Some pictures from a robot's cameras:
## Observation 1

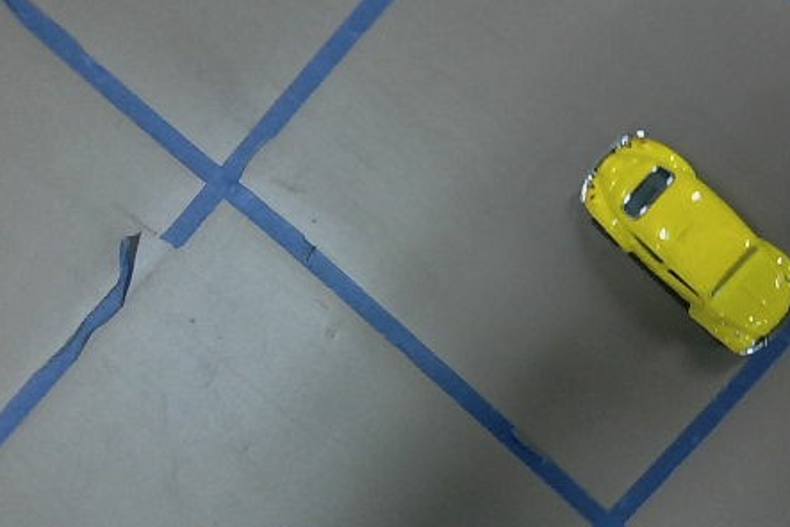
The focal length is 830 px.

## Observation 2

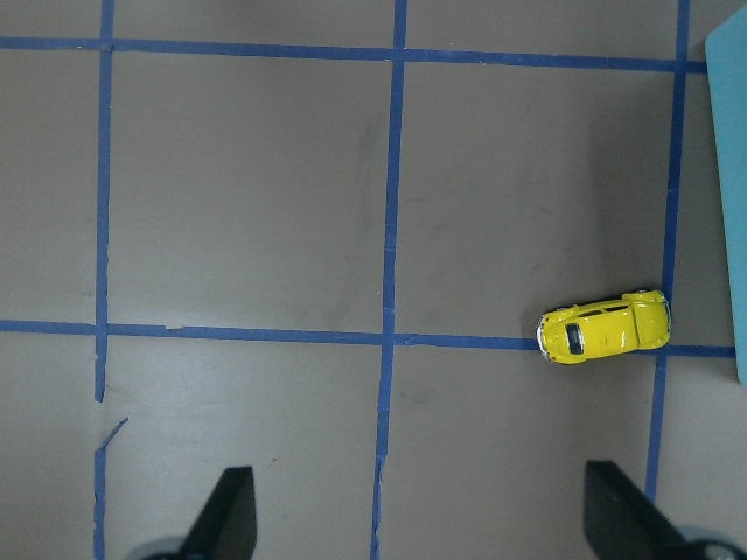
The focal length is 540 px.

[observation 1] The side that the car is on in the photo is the right.
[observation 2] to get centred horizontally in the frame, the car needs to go left.
